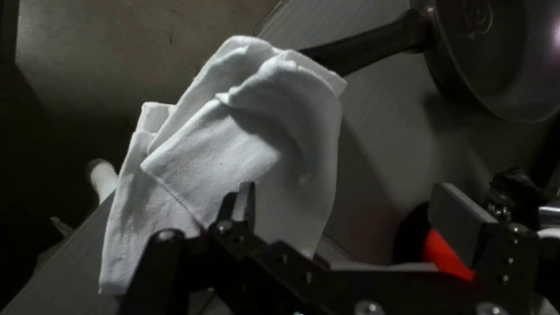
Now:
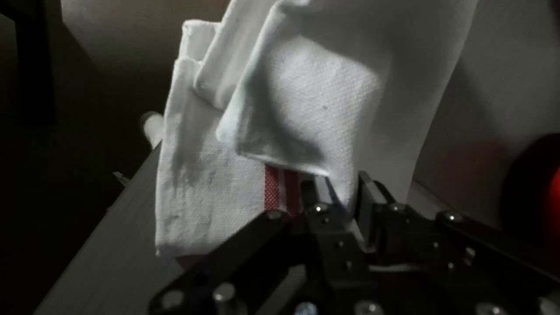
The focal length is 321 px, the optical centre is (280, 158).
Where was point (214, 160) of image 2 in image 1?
[157, 212]
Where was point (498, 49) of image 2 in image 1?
[387, 136]
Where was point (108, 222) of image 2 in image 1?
[56, 262]
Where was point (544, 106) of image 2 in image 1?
[423, 180]
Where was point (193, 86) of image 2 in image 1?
[146, 153]
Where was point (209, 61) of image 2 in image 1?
[161, 135]
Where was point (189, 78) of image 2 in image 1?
[143, 146]
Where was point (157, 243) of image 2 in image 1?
[101, 282]
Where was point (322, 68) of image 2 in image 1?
[245, 149]
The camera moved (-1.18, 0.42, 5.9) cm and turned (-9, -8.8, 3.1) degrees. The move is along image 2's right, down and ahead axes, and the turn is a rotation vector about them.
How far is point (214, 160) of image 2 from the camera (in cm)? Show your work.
Match in image 1: (157, 212)
Lens distortion: small
Corrected for the turn = (157, 212) rotated by (9, 8.8, -3.1) degrees = (214, 165)
Shift in y = 165 - 160 = 5 px, too small to triangulate
Depth by eye ≈ 19.2 cm
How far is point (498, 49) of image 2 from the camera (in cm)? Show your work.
Match in image 1: (387, 136)
Lens distortion: small
Corrected for the turn = (387, 136) rotated by (9, 8.8, -3.1) degrees = (446, 73)
Shift in x = 446 - 498 = -52 px
Pixels from centre = 446 - 280 = 166 px
Depth = (focal length · move right - pixels from centre · move ahead) / shift = (321 · (-1.18) - 166 · 5.9) / (-52) = (-378.78 - 979.4) / (-52) = -1358.18 / (-52) = 26.1 cm
